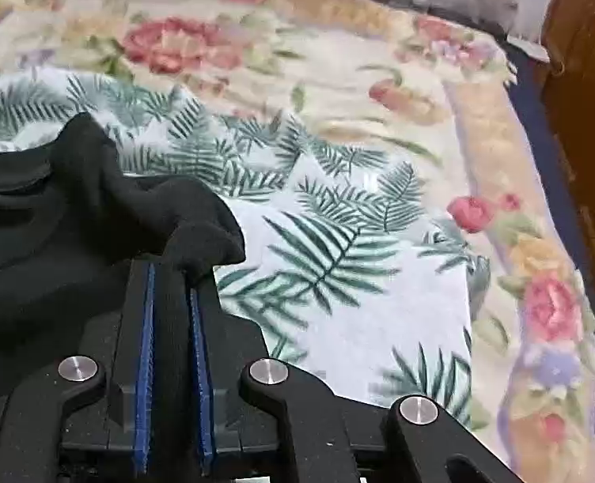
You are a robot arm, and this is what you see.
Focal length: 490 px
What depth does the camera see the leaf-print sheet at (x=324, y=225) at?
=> I'd estimate 28.1 cm.
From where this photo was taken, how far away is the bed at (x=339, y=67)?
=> The bed at (x=339, y=67) sits about 94.4 cm away.
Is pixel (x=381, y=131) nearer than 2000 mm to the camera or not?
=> yes
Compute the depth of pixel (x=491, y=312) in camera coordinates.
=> The camera is 60.0 cm from pixel (x=491, y=312).
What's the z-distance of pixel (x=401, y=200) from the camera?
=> I'd say 70.0 cm.
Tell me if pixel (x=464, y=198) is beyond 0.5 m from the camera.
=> yes
